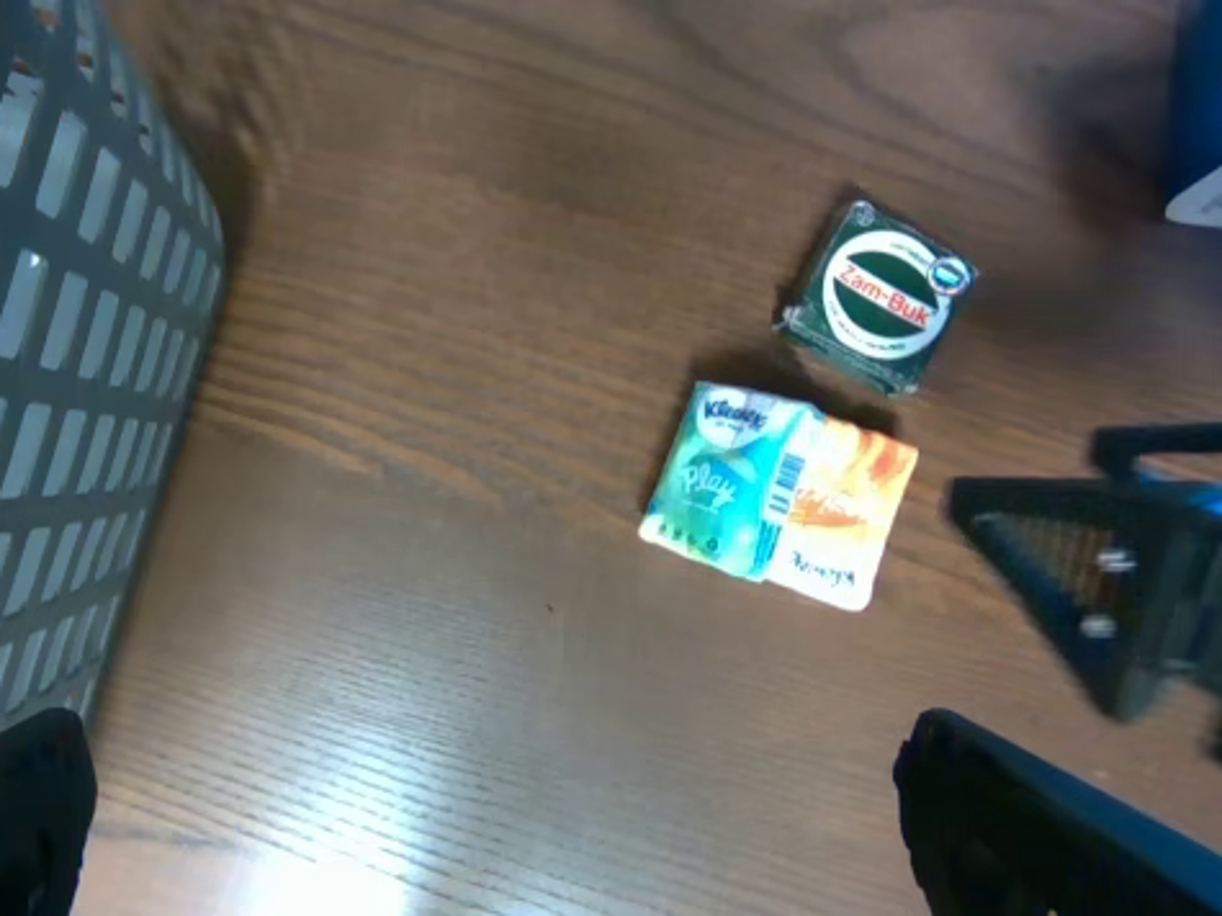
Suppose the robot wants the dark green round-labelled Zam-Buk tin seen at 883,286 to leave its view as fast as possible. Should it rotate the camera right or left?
Left.
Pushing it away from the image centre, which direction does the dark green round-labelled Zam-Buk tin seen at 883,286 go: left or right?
Right.
